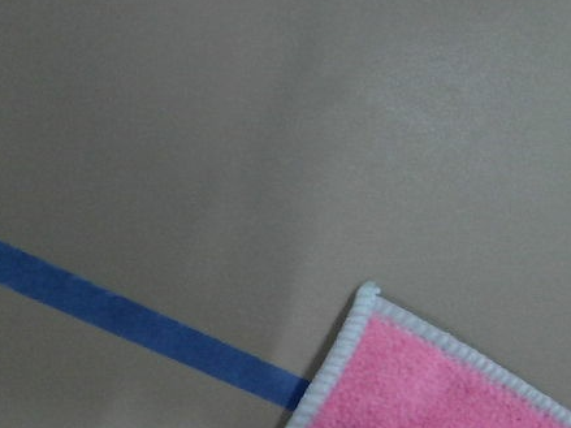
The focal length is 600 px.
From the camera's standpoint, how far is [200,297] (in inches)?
6.94

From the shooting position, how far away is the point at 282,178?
186mm

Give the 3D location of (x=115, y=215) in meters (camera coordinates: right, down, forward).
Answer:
(-0.048, 0.000, 0.169)

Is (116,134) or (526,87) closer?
(116,134)

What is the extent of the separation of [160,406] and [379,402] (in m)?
0.07

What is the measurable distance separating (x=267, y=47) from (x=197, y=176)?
0.05m

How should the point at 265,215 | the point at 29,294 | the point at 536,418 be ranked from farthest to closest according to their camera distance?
1. the point at 536,418
2. the point at 265,215
3. the point at 29,294

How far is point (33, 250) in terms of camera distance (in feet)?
0.53

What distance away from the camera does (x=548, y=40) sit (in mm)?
221

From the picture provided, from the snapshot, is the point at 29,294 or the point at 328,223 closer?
the point at 29,294

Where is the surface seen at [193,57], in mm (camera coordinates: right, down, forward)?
(-27, -46, 178)

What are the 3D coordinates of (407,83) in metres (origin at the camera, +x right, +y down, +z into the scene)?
(0.041, -0.043, 0.201)

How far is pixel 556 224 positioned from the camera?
219 mm

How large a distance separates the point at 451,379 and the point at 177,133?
4.69 inches

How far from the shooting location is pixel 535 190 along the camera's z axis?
0.22 m

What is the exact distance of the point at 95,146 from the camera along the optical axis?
0.17 meters

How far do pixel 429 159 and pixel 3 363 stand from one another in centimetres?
14.3

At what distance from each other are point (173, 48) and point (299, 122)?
1.72 inches

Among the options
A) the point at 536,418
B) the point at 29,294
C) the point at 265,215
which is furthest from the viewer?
the point at 536,418

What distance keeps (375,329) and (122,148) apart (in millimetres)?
94

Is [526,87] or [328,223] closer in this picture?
[328,223]

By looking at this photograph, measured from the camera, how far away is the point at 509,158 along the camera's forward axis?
214 mm

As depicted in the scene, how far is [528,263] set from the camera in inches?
8.47
